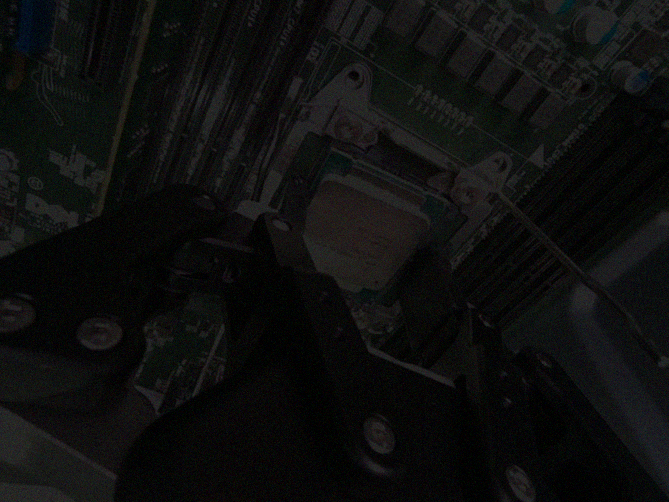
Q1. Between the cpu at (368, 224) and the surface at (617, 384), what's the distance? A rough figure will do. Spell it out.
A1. ten centimetres

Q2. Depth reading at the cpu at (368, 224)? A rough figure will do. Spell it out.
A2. fourteen centimetres

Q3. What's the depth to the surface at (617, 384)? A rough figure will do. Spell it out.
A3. fourteen centimetres

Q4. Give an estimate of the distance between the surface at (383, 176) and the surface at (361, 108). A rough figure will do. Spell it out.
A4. two centimetres

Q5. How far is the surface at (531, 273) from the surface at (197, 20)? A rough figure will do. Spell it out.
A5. fifteen centimetres

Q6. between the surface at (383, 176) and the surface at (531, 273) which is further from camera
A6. the surface at (531, 273)

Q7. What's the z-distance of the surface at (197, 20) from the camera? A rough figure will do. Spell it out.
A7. eleven centimetres

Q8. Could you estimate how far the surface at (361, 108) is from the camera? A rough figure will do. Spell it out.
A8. thirteen centimetres

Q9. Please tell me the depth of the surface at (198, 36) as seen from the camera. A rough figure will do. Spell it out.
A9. twelve centimetres

